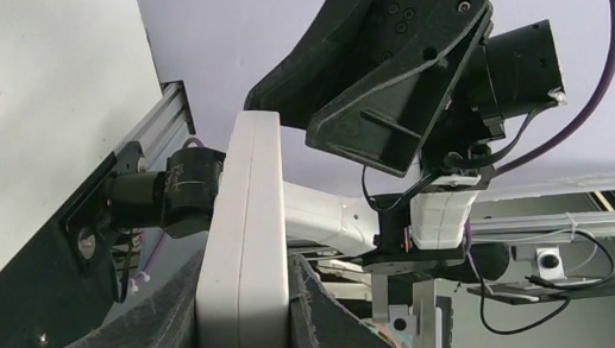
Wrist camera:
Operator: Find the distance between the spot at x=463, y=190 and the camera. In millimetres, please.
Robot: 449 millimetres
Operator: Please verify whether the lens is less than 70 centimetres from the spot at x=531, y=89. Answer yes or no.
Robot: yes
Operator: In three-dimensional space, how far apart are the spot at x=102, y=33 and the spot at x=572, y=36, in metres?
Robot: 0.657 metres
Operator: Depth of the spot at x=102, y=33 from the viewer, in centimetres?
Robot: 58.2 centimetres
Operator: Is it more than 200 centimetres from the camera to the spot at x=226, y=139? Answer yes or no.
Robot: no
